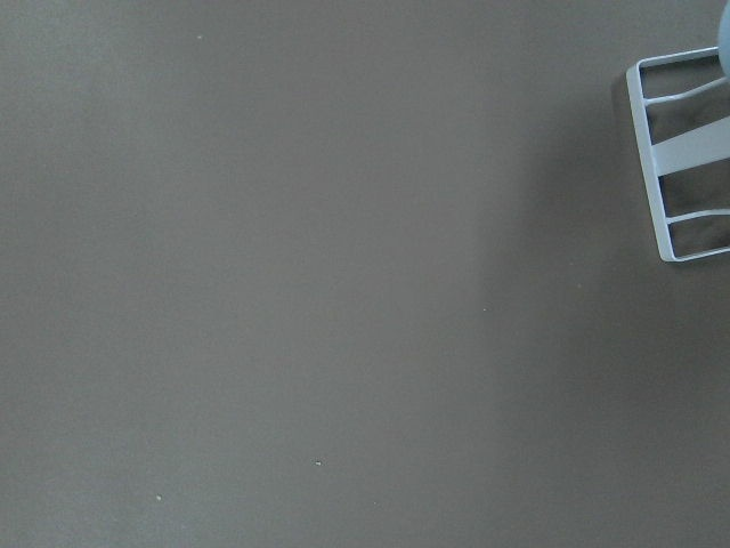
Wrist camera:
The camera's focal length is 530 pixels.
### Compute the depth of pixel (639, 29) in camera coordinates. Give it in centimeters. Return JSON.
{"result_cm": 34.9}

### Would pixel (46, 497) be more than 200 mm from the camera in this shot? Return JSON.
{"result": true}

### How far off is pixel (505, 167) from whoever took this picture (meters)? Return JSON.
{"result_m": 0.350}

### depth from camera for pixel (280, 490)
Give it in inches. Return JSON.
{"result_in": 13.9}

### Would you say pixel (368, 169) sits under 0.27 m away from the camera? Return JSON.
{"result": false}

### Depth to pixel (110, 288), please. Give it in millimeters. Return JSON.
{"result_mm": 350}

